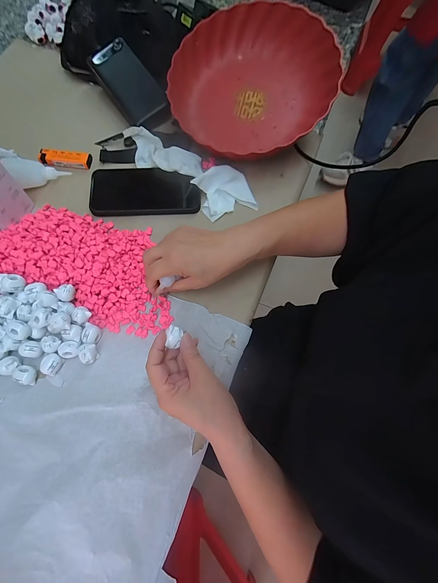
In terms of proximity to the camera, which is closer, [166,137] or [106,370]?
[106,370]

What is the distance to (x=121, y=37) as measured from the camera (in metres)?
0.456

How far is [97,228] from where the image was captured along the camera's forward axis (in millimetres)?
354

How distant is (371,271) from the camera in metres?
0.430

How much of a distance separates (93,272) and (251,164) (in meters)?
0.290

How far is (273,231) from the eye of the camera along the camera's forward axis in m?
0.326

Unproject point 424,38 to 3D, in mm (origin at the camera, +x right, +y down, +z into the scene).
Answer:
(666, -826, 1022)

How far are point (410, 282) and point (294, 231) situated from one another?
0.220 m

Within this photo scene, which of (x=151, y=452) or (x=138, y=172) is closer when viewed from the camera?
(x=151, y=452)

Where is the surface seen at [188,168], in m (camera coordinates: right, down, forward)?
(-0.050, -0.181, 0.404)

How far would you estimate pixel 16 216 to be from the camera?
1.146 feet

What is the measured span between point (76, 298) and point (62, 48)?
49.3 centimetres

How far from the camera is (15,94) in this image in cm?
45.3

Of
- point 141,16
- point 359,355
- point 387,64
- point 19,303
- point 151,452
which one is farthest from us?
point 387,64

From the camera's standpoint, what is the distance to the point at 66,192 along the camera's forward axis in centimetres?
39.0

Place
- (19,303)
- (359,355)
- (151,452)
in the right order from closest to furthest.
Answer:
(151,452)
(19,303)
(359,355)

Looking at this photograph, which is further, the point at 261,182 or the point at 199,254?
the point at 261,182

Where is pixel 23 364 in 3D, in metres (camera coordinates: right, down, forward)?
(-0.242, 0.091, 0.288)

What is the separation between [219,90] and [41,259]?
406mm

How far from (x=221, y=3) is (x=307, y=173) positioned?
0.466 meters

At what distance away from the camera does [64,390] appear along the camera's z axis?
0.286 metres

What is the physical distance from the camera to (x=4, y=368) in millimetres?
274

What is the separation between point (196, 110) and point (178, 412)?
1.512 feet
